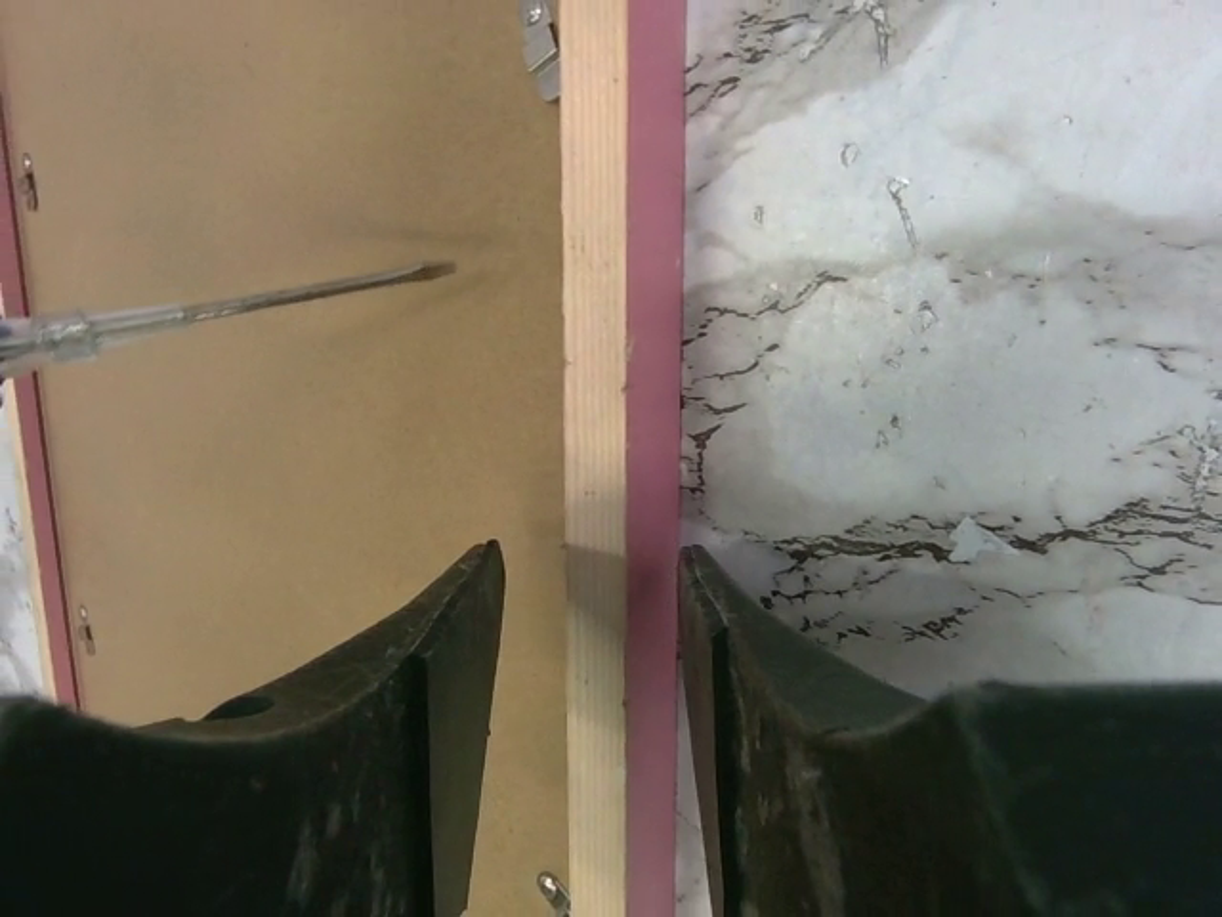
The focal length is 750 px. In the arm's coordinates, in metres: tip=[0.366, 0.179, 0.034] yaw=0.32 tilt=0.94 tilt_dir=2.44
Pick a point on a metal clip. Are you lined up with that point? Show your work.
Metal clip: at (541, 48)
Going straight down, the gripper lands at: (587, 562)
Offset right in the picture ~ -0.013 m
Offset up in the picture ~ 0.102 m
Picture right, in the arm's axes = (cos(yaw), sin(yaw)) = (cos(0.32), sin(0.32)) = (0.949, 0.315)
Picture up, in the arm's axes = (-sin(yaw), cos(yaw)) = (-0.315, 0.949)
Move = offset right * picture right + offset up * picture up = -0.013 * (0.949, 0.315) + 0.102 * (-0.315, 0.949) = (-0.044, 0.093) m
Goal = tip + move = (0.366, 0.179) + (-0.044, 0.093) = (0.322, 0.272) m
Length of the move = sqrt((-0.044)**2 + 0.093**2) = 0.103 m
Lined up (within 0.02 m)? 0.103 >= 0.02, so no
